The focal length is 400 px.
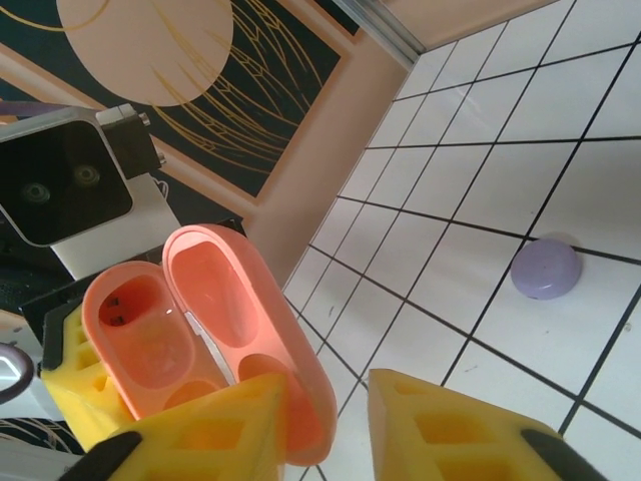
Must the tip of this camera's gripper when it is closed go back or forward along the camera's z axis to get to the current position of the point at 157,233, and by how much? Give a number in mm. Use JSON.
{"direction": "forward", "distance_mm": 86}

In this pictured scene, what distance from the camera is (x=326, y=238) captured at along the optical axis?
0.67m

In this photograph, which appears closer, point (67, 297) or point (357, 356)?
point (67, 297)

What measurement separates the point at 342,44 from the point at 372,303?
1.664 feet

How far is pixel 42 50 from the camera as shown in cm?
57.4

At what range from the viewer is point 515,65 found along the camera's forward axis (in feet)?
1.56

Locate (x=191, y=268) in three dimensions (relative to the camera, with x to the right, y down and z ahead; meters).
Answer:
(-0.031, 0.006, 0.095)

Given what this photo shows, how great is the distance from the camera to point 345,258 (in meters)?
0.59

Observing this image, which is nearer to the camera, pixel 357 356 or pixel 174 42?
pixel 357 356

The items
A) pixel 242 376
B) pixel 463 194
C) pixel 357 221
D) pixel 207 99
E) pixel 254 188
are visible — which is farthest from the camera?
pixel 254 188

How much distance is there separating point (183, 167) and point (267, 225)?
0.592 ft

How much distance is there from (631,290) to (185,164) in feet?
2.05

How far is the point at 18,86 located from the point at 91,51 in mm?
115

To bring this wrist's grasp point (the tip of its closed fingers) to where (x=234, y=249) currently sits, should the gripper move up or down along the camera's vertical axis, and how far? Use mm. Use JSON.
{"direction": "up", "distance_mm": 33}

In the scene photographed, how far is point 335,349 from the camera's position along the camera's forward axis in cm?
49.8

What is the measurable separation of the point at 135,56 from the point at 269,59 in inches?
8.55

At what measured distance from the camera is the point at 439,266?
1.372 feet

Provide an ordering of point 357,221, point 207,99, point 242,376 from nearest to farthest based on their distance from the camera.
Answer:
point 242,376, point 357,221, point 207,99

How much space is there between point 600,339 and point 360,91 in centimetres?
62.3

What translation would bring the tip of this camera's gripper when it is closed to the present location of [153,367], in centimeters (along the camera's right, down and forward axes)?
(-4.3, -0.4, 0.4)

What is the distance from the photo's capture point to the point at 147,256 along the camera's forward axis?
0.17m

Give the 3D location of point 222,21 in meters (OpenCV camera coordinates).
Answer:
(-0.162, -0.370, 0.652)

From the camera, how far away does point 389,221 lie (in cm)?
53.6

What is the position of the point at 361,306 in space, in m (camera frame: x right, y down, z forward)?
(0.051, 0.077, 0.495)

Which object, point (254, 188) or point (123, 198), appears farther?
point (254, 188)

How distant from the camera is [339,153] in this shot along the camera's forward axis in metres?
0.77

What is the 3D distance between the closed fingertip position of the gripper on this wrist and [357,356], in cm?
37.7
